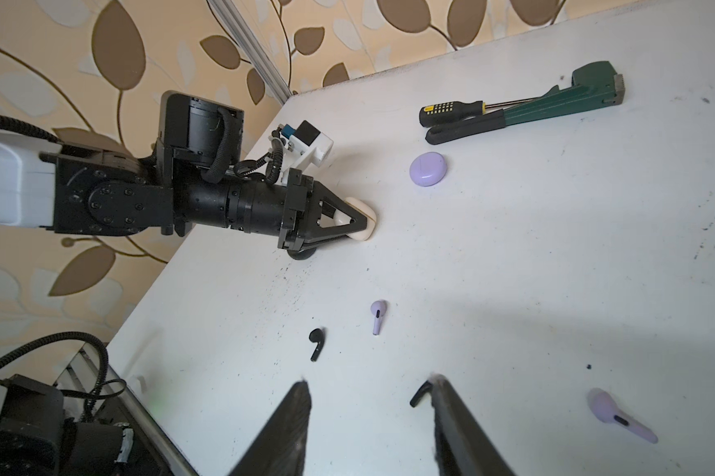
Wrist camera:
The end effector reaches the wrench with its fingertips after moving 0.24m to the right, 0.08m up and 0.30m forward.
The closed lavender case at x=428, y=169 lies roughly 0.31m from the fingertips.
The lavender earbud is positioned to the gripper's right.
